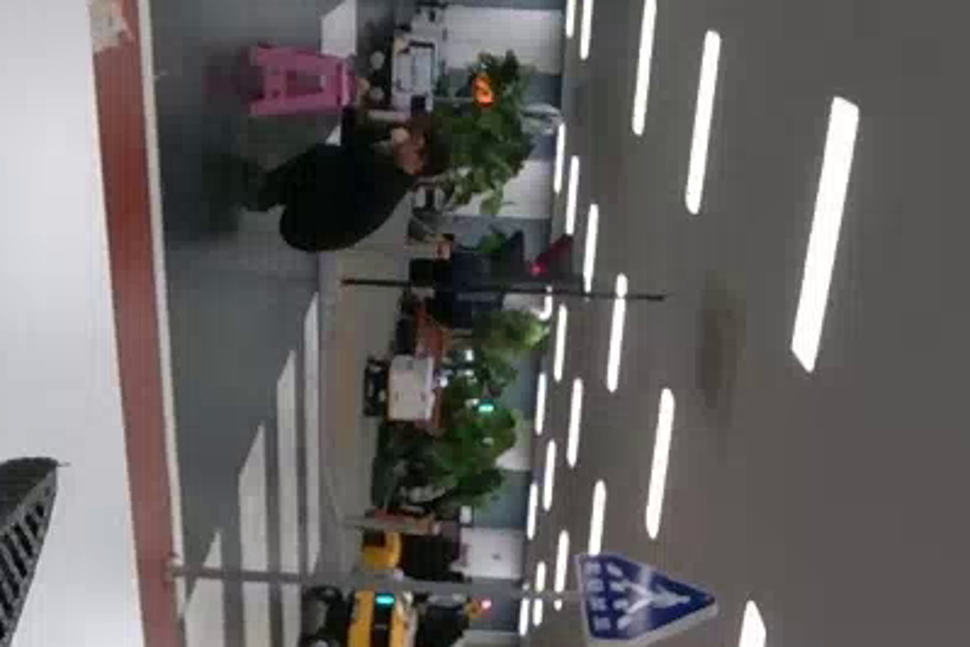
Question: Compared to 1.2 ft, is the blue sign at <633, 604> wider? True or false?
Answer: True.

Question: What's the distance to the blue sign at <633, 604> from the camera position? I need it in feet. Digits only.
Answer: 11.4

